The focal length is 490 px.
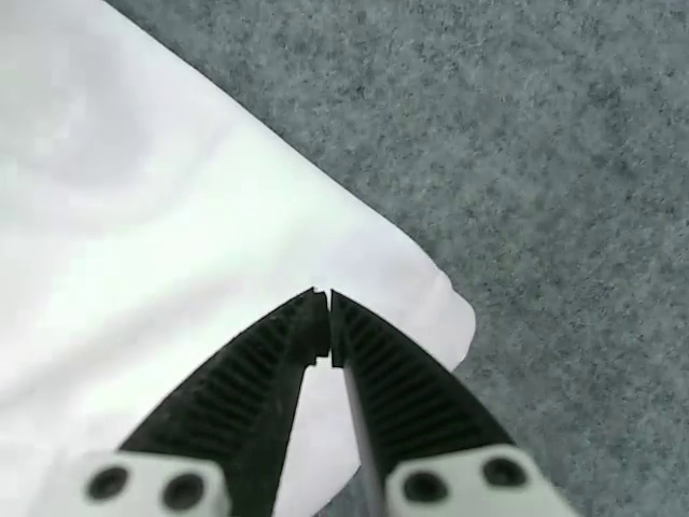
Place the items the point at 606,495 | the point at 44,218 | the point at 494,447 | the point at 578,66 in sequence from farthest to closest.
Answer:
1. the point at 606,495
2. the point at 578,66
3. the point at 44,218
4. the point at 494,447

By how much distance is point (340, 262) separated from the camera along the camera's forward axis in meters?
0.194

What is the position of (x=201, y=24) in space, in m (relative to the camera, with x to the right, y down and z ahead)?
(-0.048, -0.079, 0.171)

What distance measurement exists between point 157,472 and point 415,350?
56mm

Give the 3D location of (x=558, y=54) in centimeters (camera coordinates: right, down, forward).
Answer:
(8.8, -7.9, 19.7)

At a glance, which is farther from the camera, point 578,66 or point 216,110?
point 578,66

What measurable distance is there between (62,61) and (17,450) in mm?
144

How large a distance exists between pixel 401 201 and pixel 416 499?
135 millimetres

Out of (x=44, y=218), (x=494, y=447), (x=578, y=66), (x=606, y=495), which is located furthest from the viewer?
(x=606, y=495)

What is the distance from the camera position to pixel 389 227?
19.6cm

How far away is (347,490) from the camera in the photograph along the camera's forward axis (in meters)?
0.213

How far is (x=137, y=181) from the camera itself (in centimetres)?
17.7

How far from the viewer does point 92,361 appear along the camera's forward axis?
0.183 metres

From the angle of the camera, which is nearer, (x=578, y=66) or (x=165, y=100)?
(x=165, y=100)

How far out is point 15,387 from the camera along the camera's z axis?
180 mm

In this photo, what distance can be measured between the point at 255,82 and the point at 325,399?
125mm

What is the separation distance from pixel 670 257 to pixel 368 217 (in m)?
0.144

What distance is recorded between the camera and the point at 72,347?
181 mm

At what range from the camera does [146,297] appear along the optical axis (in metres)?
0.183

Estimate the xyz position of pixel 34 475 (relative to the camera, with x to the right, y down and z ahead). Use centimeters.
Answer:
(-11.6, 8.6, 18.7)

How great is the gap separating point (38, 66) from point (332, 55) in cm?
10.1

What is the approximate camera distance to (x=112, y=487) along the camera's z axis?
74 millimetres

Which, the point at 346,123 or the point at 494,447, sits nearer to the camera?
the point at 494,447
